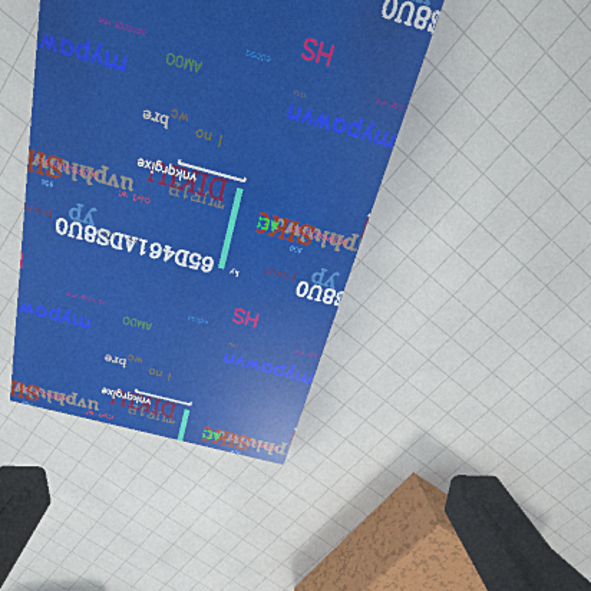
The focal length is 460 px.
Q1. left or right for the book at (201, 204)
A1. left

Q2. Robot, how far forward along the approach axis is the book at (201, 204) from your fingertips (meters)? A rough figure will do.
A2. 0.12 m

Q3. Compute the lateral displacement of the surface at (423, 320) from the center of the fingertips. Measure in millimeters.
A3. 88 mm right

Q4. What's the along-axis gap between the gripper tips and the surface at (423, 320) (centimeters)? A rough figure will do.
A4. 13 cm

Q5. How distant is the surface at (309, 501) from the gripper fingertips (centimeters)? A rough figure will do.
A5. 18 cm

